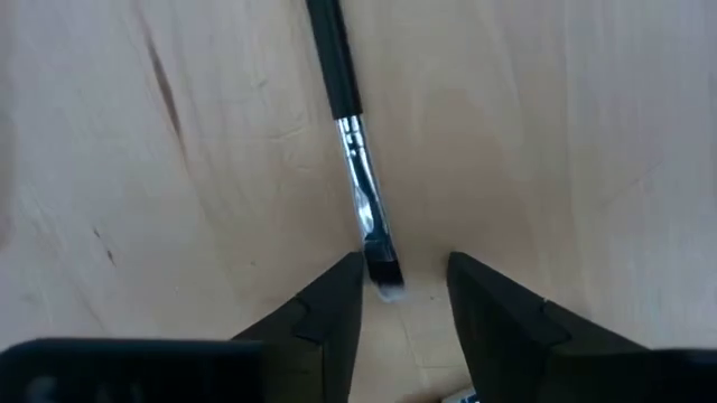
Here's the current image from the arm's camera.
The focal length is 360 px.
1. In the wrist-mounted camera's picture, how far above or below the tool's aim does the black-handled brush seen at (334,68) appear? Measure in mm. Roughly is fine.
Move 56 mm up.
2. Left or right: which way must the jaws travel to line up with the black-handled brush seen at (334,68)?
Going by the photo, left.
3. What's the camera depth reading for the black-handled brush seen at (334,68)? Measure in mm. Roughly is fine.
Close to 85 mm.
